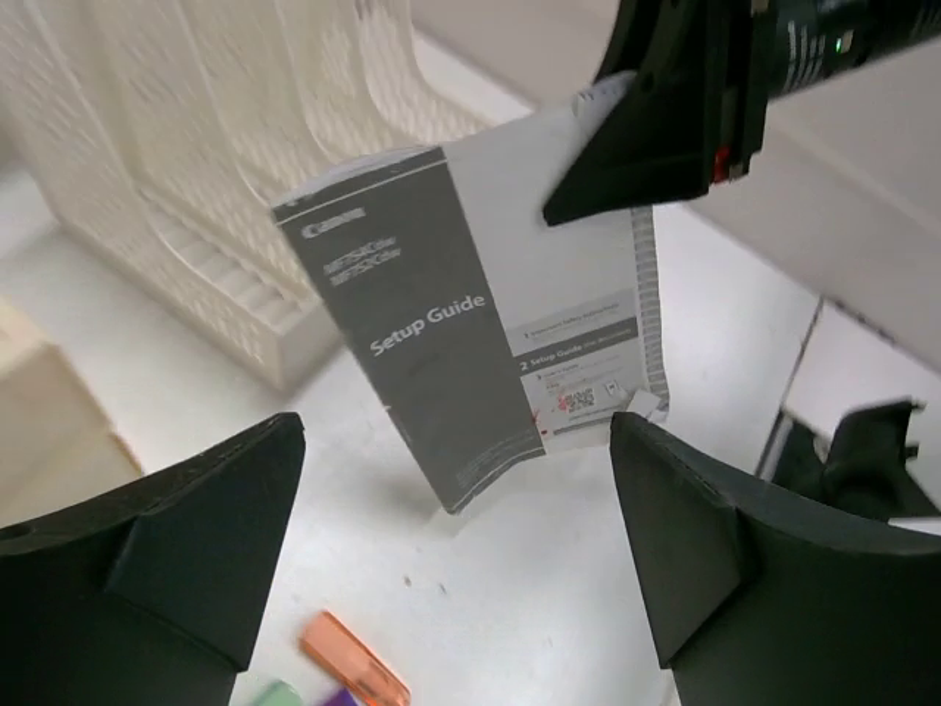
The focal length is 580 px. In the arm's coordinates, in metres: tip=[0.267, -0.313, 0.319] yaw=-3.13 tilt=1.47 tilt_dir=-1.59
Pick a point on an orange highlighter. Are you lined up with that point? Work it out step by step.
Orange highlighter: at (328, 643)
Spot straight below the gripper: (364, 618)
Error right in the picture ~ -0.023 m
Error up in the picture ~ -0.018 m
Picture right, in the arm's axes = (cos(yaw), sin(yaw)) = (cos(-3.13), sin(-3.13)) = (-1.000, -0.012)
Picture up, in the arm's axes = (-sin(yaw), cos(yaw)) = (0.012, -1.000)
Move = error right * picture right + error up * picture up = -0.023 * (-1.000, -0.012) + (-0.018) * (0.012, -1.000) = (0.023, 0.018) m
Goal = tip + move = (0.267, -0.313) + (0.023, 0.018) = (0.290, -0.295) m
Distance to move = sqrt(0.023**2 + 0.018**2) = 0.029 m
Lined up (within 0.02 m)? 0.029 >= 0.02, so no
